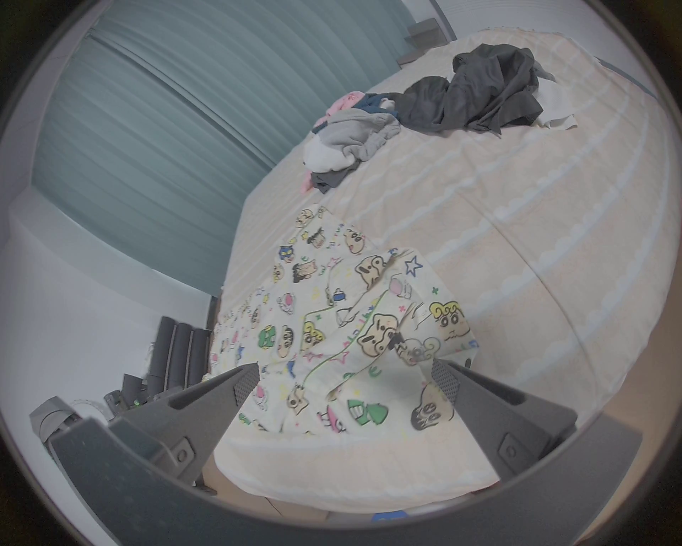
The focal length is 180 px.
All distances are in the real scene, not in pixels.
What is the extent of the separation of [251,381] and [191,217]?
6.092 ft

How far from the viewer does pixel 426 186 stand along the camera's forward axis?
0.864 feet

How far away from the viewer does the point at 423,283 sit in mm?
192

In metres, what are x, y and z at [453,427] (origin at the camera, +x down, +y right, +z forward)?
(0.141, 0.102, 0.121)

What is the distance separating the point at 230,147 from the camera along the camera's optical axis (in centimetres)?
106.3

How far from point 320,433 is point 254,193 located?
4.161 ft

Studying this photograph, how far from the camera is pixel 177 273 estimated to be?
62.20 inches

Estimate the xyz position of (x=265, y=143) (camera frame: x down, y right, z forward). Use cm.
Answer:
(-95.6, -56.0, 112.2)

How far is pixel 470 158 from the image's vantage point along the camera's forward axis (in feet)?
0.74

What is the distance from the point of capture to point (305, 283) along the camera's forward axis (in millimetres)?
317

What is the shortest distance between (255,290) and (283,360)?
225mm

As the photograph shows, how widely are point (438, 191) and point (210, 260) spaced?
6.856 feet

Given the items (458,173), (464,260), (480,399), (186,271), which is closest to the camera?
(480,399)

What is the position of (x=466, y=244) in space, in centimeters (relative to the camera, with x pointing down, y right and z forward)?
(-3.4, 14.7, 19.0)

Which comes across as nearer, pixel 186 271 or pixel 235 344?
pixel 235 344

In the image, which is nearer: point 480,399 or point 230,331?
point 480,399

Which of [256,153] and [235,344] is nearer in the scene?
[235,344]

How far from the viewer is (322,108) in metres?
1.07

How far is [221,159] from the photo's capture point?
1.10 m

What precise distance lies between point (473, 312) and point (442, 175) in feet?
0.72

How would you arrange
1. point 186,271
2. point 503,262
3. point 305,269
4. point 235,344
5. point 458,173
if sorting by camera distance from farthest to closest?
point 186,271 → point 235,344 → point 305,269 → point 458,173 → point 503,262

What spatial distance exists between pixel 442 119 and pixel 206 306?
8.159 feet

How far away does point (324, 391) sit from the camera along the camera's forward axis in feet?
0.55
